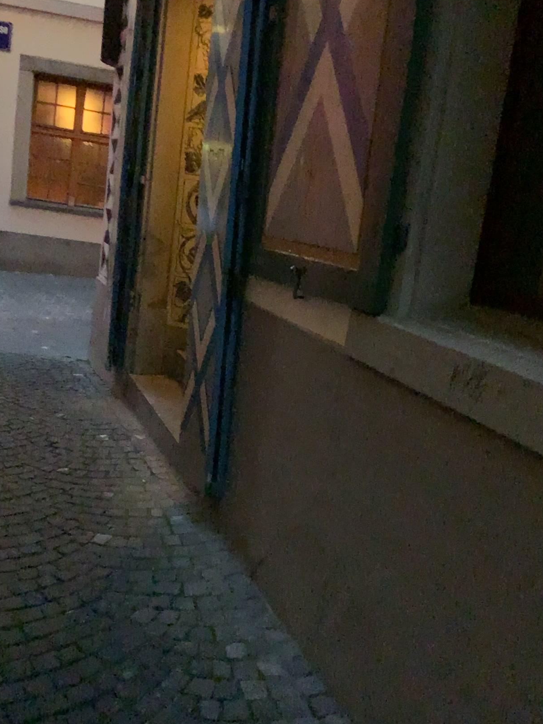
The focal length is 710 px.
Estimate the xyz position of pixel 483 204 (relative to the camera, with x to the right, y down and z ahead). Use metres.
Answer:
(0.56, -0.41, 1.87)

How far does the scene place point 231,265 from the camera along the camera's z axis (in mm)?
2711

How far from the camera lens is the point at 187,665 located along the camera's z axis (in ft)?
6.91

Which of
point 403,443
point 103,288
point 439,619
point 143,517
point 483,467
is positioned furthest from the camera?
point 103,288

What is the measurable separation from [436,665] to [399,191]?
44.8 inches

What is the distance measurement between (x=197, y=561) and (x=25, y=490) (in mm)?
984

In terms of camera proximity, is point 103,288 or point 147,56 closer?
point 147,56

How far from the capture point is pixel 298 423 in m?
2.30

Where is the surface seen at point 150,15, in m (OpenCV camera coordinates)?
(-0.74, -2.11, 4.26)

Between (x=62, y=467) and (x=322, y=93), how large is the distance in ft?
7.46

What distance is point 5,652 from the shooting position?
2.08 m

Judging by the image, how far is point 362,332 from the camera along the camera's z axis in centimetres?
194

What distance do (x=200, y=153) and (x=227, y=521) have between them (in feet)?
4.96

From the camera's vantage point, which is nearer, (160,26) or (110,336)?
(160,26)

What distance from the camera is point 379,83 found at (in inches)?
73.5

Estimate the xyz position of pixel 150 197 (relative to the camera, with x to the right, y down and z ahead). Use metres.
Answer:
(-0.76, -1.04, 4.46)

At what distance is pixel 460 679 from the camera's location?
1.56 meters

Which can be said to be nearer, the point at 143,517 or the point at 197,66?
the point at 143,517

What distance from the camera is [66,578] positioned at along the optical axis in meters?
2.52

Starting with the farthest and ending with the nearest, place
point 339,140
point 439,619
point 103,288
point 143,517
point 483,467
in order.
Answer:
point 103,288
point 143,517
point 339,140
point 439,619
point 483,467

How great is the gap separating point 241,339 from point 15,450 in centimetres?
162

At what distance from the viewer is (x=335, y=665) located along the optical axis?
2.02 meters

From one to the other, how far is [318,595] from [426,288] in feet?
3.17
